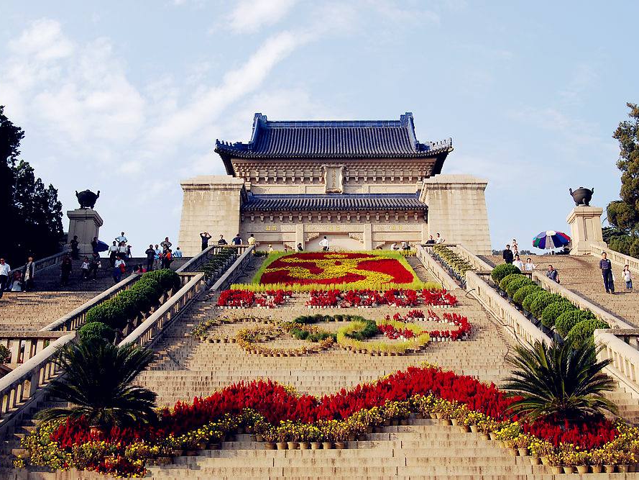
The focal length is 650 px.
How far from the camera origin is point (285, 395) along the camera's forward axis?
1076 cm

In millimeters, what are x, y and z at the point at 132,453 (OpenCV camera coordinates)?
(-2558, 2914, 8950)

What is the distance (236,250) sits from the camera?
106 ft

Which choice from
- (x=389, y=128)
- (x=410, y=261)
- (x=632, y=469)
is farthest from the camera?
(x=389, y=128)

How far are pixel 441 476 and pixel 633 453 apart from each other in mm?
2615

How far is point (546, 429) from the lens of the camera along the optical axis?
359 inches

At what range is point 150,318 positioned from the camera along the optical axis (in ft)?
51.7

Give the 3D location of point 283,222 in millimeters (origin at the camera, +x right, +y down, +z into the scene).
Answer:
(-2332, -1170, 42259)

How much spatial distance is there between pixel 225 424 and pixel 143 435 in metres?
1.19

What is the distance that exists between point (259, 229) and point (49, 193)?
13.0 metres

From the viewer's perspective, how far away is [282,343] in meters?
15.3

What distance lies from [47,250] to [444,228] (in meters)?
22.9

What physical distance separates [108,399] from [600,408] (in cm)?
743

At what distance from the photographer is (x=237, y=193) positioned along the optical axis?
137ft

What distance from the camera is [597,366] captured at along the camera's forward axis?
9.39 m

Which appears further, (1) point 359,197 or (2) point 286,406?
(1) point 359,197

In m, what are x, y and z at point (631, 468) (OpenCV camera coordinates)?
(4.19, 3.07, 8.61)

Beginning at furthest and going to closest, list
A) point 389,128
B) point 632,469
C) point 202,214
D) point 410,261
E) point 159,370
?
point 389,128, point 202,214, point 410,261, point 159,370, point 632,469

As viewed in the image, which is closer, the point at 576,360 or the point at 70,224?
the point at 576,360

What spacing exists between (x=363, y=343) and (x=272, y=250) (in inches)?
1024

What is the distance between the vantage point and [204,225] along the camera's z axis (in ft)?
135

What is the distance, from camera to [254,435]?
9801 millimetres
